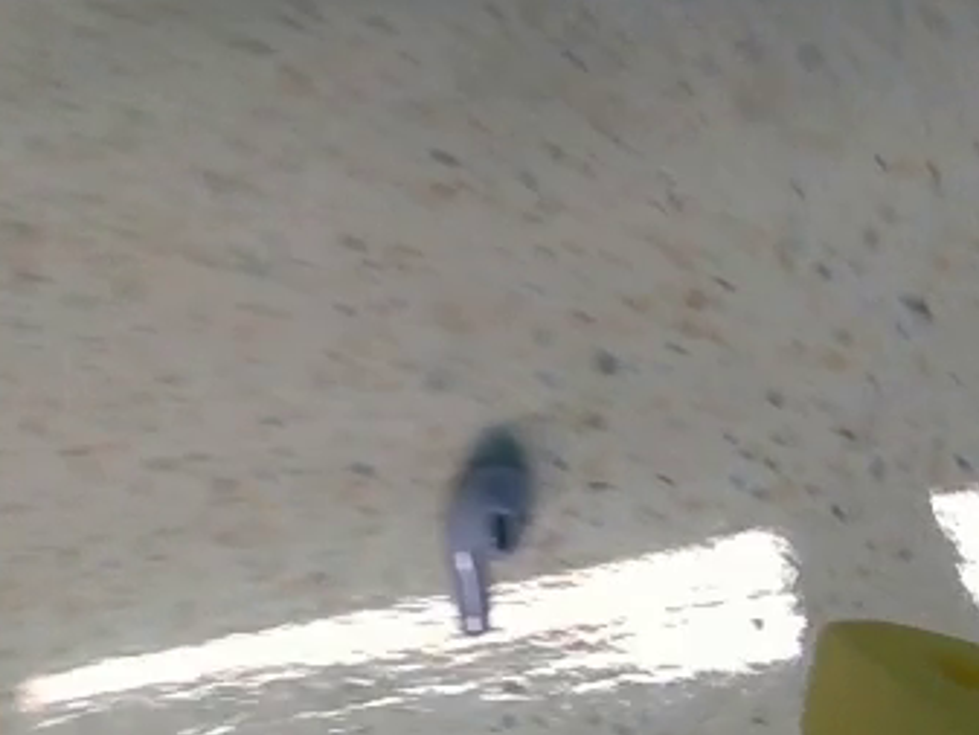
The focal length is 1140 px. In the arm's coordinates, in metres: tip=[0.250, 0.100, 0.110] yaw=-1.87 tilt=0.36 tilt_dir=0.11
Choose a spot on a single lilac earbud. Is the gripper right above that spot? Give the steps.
Single lilac earbud: pixel (483, 524)
Going straight down, the gripper lands at: (483, 385)
Offset right in the image ~ 0.000 m
Offset up in the image ~ -0.022 m
Image right, in the arm's axes = (cos(yaw), sin(yaw)) = (cos(-1.87), sin(-1.87)) = (-0.295, -0.956)
Image up, in the arm's axes = (-sin(yaw), cos(yaw)) = (0.956, -0.295)
Move = offset right * image right + offset up * image up = 0.000 * (-0.295, -0.956) + (-0.022) * (0.956, -0.295) = (-0.021, 0.006) m
Goal = tip + move = (0.250, 0.100) + (-0.021, 0.006) = (0.229, 0.106) m
Distance to move = sqrt((-0.021)**2 + 0.006**2) = 0.022 m
Lined up (within 0.02 m)? 0.022 >= 0.02, so no
